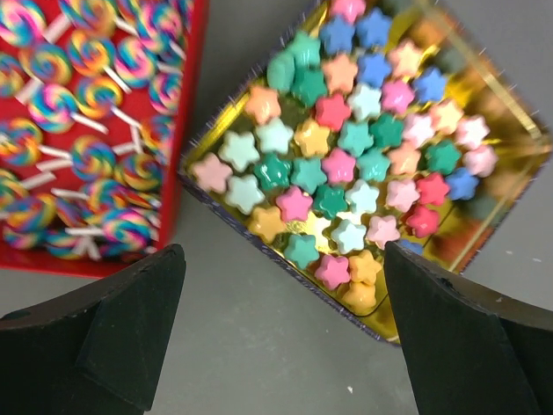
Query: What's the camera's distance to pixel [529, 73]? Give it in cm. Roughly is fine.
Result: 27 centimetres
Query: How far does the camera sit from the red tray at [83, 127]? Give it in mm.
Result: 206 millimetres
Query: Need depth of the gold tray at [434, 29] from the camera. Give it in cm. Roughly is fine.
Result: 21 centimetres
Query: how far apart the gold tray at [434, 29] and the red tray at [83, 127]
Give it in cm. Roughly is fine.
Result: 22 centimetres
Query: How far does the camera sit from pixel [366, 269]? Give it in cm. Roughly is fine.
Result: 23 centimetres
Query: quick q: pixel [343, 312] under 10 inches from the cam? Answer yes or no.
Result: yes
